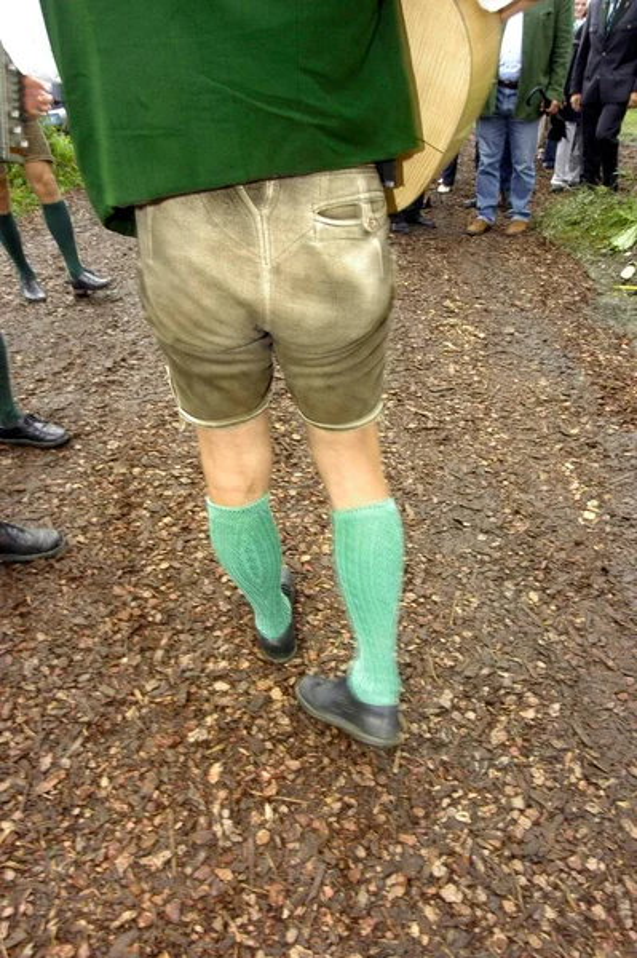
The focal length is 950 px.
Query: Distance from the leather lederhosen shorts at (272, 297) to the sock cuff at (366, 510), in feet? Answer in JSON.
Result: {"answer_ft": 1.3}
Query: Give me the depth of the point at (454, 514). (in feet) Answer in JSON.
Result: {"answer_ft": 8.5}
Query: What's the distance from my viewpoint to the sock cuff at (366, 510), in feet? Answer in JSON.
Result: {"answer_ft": 5.3}
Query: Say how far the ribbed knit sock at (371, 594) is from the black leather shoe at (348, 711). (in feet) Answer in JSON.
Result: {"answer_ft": 0.9}
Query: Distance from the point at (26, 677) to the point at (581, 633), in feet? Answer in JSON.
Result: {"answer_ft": 4.1}
